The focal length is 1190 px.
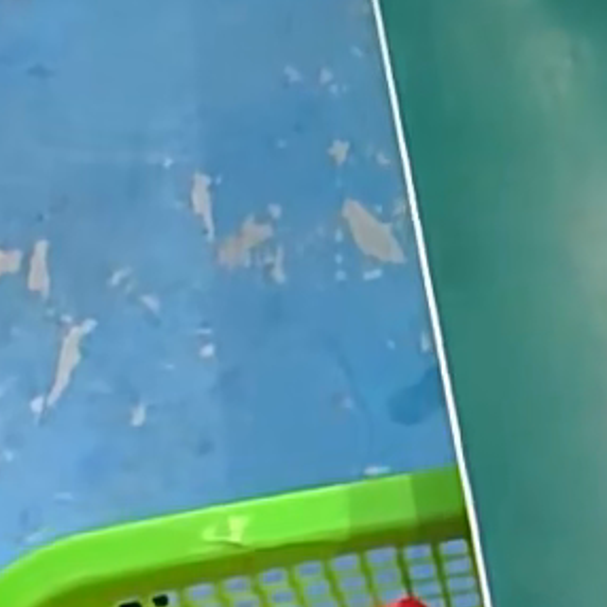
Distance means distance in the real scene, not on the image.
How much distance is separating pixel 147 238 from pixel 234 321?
0.136 metres

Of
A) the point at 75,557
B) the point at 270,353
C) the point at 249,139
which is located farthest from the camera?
the point at 249,139

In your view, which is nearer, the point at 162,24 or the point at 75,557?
the point at 75,557

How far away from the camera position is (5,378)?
3.913ft

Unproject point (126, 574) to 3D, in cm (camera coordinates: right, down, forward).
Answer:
(-4.7, 7.3, 34.2)

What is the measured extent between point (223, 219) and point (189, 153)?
0.095 m

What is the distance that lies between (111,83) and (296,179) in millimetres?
267

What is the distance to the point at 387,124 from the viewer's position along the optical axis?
1246 millimetres

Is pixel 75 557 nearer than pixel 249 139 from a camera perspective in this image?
Yes

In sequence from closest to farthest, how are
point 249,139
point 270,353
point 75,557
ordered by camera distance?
point 75,557
point 270,353
point 249,139

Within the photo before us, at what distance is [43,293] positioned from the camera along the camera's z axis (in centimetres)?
123.2

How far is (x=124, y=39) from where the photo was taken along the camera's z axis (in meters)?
1.385

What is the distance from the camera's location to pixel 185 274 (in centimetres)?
120.5

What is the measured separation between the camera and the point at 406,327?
3.791 feet

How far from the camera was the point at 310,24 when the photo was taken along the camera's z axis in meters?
1.333

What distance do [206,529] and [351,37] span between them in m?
1.043

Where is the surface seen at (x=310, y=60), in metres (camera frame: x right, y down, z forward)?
(0.007, -0.271, 1.319)

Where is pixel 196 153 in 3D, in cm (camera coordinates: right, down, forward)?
(-11.5, -16.2, 129.7)

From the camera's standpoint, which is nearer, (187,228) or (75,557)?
(75,557)

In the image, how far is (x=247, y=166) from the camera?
1277 mm

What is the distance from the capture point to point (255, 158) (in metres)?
1.279

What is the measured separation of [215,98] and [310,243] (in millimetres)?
233

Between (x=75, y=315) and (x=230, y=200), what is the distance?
7.69 inches
